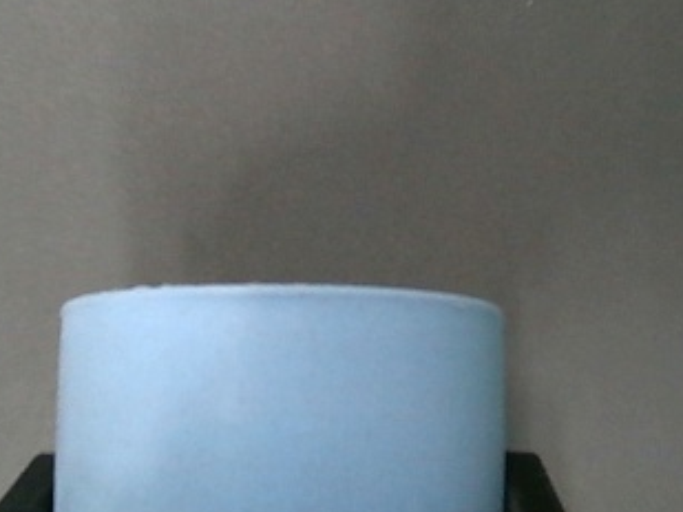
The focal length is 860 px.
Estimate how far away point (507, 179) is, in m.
0.217
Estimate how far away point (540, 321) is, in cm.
21.5
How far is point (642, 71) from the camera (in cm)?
21.9
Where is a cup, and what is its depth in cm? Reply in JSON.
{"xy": [279, 451], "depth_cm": 11.6}
